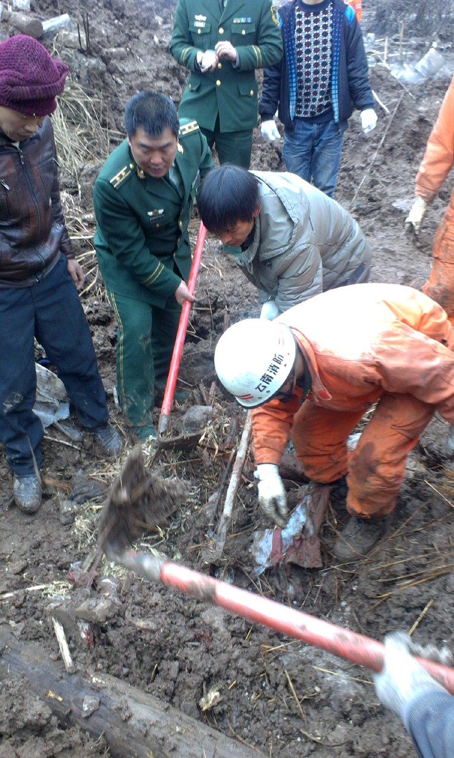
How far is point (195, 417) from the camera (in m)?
3.486
